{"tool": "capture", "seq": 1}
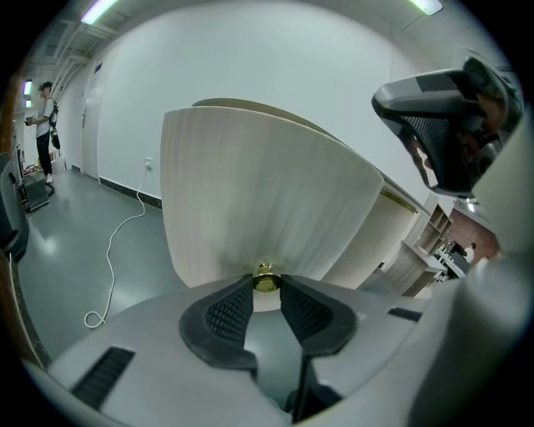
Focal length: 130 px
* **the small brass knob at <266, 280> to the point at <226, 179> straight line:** 9.0cm
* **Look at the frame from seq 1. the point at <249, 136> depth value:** 7.7cm
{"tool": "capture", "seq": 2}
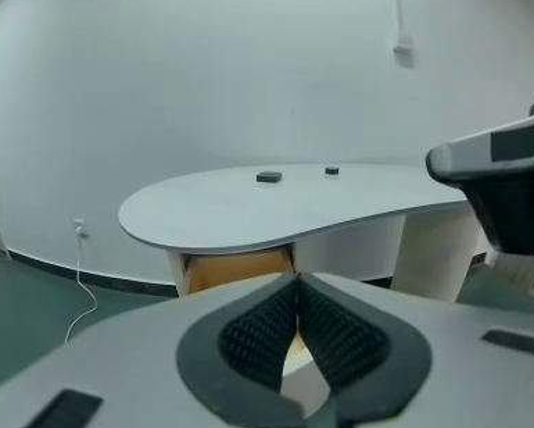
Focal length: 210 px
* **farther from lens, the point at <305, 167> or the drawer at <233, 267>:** the point at <305, 167>
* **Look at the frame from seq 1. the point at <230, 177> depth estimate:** 8.9cm
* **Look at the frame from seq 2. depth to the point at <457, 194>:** 44.3cm
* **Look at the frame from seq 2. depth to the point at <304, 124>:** 82.7cm
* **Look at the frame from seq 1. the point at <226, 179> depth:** 9.0cm
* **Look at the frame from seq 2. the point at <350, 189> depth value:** 53.2cm
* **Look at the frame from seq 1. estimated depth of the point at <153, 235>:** 77.6cm
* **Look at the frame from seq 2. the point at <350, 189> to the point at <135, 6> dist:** 127.2cm
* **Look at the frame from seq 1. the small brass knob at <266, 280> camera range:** 10.2cm
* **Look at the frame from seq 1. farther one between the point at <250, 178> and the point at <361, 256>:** the point at <361, 256>
